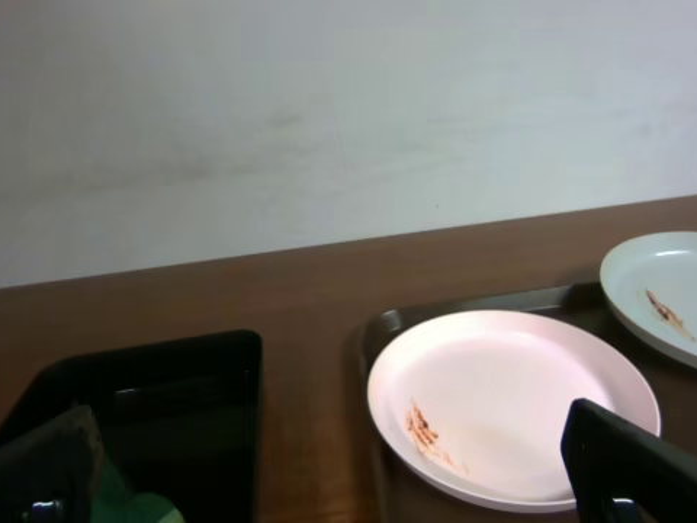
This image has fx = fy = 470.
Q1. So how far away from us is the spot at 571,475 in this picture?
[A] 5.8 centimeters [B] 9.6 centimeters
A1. B

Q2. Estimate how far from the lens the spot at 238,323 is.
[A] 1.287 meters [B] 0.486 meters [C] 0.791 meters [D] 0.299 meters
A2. B

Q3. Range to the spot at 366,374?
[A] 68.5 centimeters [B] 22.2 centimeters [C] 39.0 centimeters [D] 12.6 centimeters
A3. C

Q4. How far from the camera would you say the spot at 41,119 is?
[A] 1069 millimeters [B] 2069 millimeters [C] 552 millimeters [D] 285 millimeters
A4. C

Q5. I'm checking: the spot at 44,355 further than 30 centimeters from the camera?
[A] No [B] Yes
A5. B

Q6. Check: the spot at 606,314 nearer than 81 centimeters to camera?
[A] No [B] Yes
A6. B

